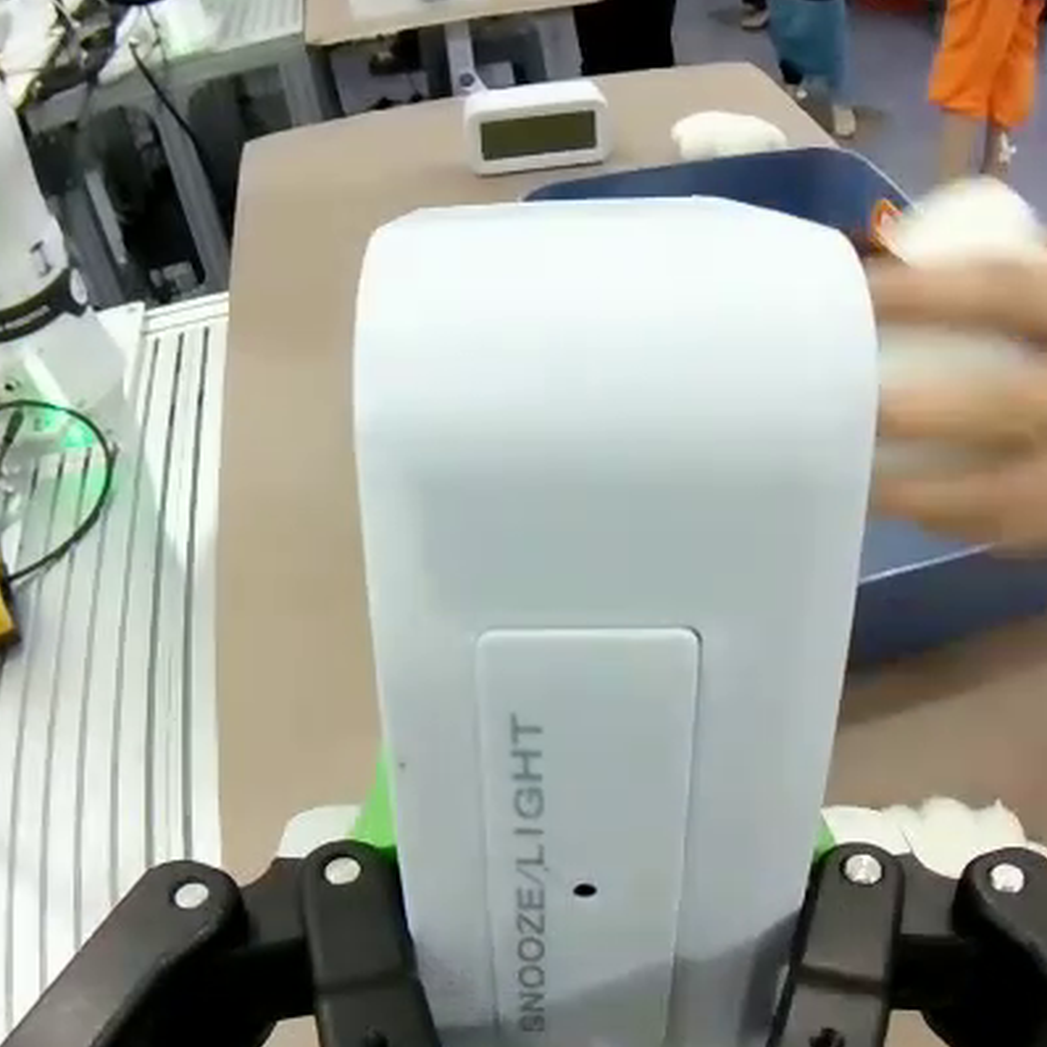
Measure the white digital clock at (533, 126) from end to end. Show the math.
Physical size ≈ 13.0 cm
Edge pixels: (467, 135), (606, 118)
Size in pixels = √((606 - 467)² + (135 - 118)²) = 140 px
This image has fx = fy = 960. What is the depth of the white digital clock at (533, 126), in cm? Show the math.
Depth = focal length × physical size / size in pixels = 960 × 13.0 / 140 = 89.1 cm
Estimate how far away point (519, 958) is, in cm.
9.8
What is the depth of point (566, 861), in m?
0.093
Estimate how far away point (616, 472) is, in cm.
7.7
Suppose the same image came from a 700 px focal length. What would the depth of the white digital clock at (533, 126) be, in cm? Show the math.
Depth = focal length × physical size / size in pixels = 700 × 13.0 / 140 = 65.0 cm
